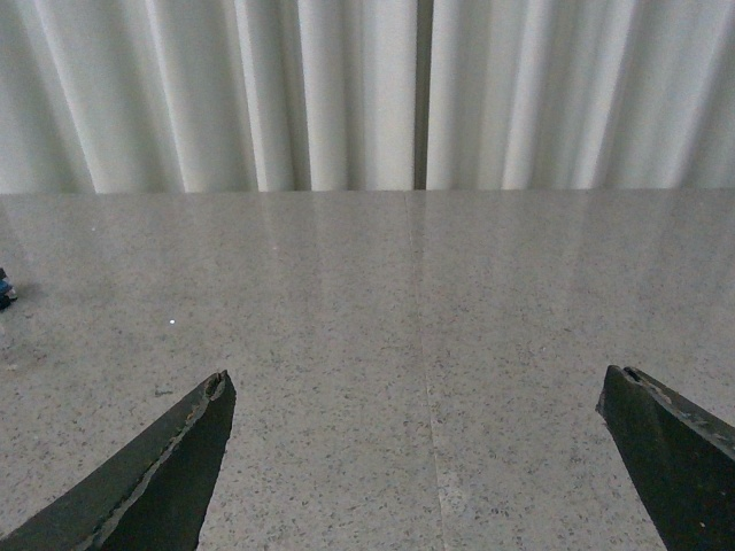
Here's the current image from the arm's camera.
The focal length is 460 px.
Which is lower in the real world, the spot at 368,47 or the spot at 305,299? The spot at 305,299.
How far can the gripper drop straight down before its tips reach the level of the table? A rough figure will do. Approximately 16 centimeters.
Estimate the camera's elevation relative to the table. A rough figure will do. Approximately 23 centimeters.
